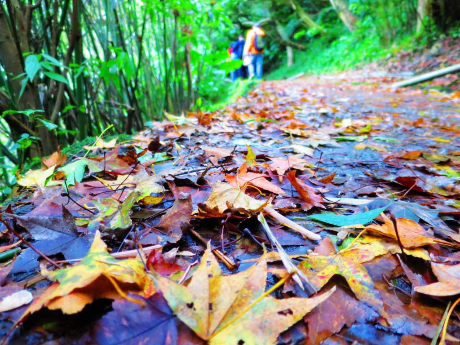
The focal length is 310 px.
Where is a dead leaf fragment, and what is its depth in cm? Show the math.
Pixel: (404, 232)
Opposite edges: (367, 225), (436, 241)
Size in pixels = √((436 - 367)² + (241 - 225)²) = 71 px
True size ≈ 5.1 cm
Depth = focal length × true size / size in pixels = 310 × 5.1 / 71 = 22.3 cm
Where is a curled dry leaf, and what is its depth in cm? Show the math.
Pixel: (92, 281)
Opposite edges: (24, 312), (143, 267)
Size in pixels = √((143 - 24)² + (312 - 267)²) = 127 px
True size ≈ 6.6 cm
Depth = focal length × true size / size in pixels = 310 × 6.6 / 127 = 16.1 cm
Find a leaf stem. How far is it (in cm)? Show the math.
Pixel: (257, 301)
Opposite edges: (211, 337), (294, 271)
Size in pixels = √((294 - 211)² + (337 - 271)²) = 106 px
True size ≈ 5.4 cm
Depth = focal length × true size / size in pixels = 310 × 5.4 / 106 = 15.8 cm
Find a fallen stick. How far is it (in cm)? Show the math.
Pixel: (291, 224)
Opposite edges: (263, 208), (319, 240)
Size in pixels = √((319 - 263)² + (240 - 208)²) = 64 px
True size ≈ 4.9 cm
Depth = focal length × true size / size in pixels = 310 × 4.9 / 64 = 23.7 cm
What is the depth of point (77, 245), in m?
0.199
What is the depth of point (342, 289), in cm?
18.1
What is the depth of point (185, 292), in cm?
15.5
